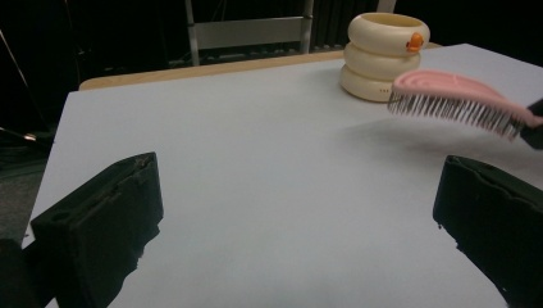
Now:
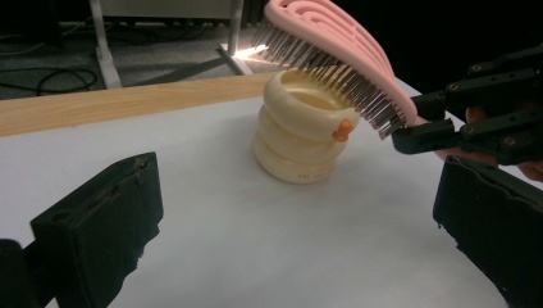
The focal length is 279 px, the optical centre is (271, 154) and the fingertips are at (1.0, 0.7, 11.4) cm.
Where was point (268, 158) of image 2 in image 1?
[353, 82]
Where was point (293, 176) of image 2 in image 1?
[376, 91]
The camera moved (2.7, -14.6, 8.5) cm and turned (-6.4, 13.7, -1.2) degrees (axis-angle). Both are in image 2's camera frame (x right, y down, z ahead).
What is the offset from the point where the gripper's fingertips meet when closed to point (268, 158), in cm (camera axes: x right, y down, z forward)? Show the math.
Match in image 1: (353, 82)
Lens distortion: small
Without the rotation = (353, 82) rotated by (6.4, -13.7, 1.2) degrees = (287, 52)
Shift in y = 52 - 158 = -106 px
Pixels from centre = 52 - 154 = -102 px
Depth = (focal length * move down - pixels from centre * move ahead) / shift = (279 * (-14.6) - (-102) * 8.5) / (-106) = (-4073.4 - (-867)) / (-106) = -3206.4 / (-106) = 30.2 cm
Right of the camera = (x - centre x) * depth / focal length = (268 - 271) * 30.2 / 279 = -0.3 cm
Down from the camera = (y - centre y) * depth / focal length = (158 - 154) * 30.2 / 279 = 0.4 cm
From the fingertips = (right, down, depth) - fingertips = (-0.3, 0.4, 30.2) - (1.0, 0.7, 11.4) = (-1.3, -0.3, 18.8) cm
Would closing now pinch that exact spot? no
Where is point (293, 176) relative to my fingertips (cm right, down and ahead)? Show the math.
Match in image 1: (376, 91)
Lens distortion: small
Without the rotation = (376, 91) rotated by (6.4, -13.7, 1.2) degrees = (308, 63)
Shift in y = 63 - 176 = -113 px
Pixels from centre = 63 - 154 = -91 px
Depth = (focal length * move down - pixels from centre * move ahead) / shift = (279 * (-14.6) - (-91) * 8.5) / (-113) = (-4073.4 - (-773.5)) / (-113) = -3299.9 / (-113) = 29.2 cm
Right of the camera = (x - centre x) * depth / focal length = (293 - 271) * 29.2 / 279 = 2.3 cm
Down from the camera = (y - centre y) * depth / focal length = (176 - 154) * 29.2 / 279 = 2.3 cm
From the fingertips = (right, down, depth) - fingertips = (2.3, 2.3, 29.2) - (1.0, 0.7, 11.4) = (1.3, 1.6, 17.8) cm
Would closing now pinch that exact spot? no
